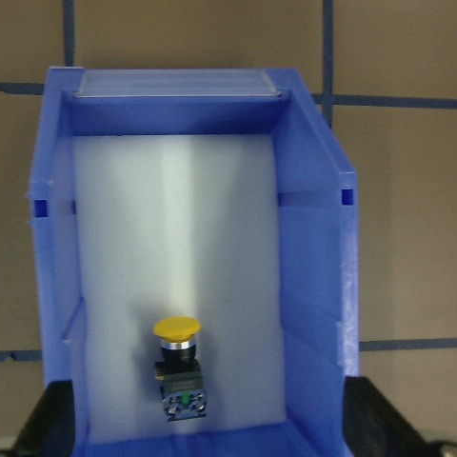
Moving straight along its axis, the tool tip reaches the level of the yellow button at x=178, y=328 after 7.6 inches.
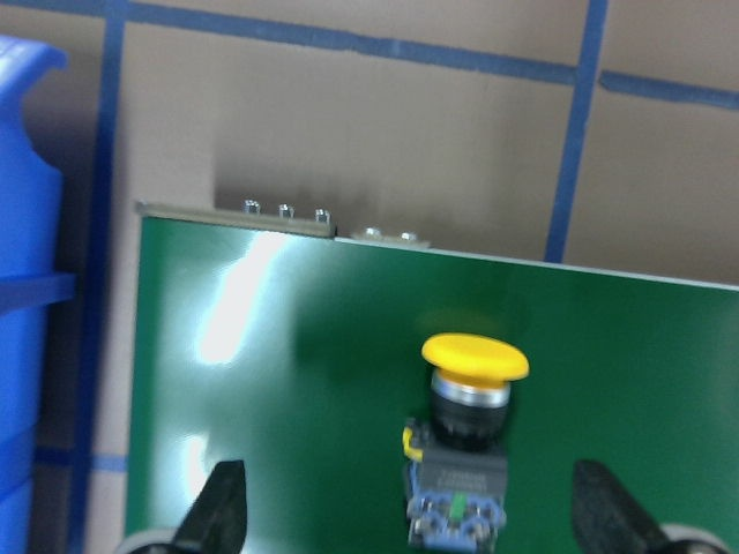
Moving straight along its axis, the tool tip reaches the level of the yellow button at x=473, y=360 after 2.1 inches.
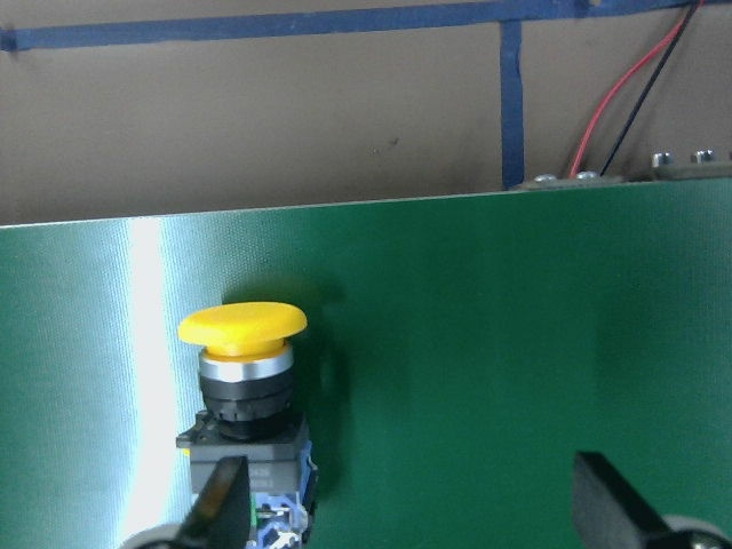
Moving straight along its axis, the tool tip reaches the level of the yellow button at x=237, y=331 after 0.3 inches.
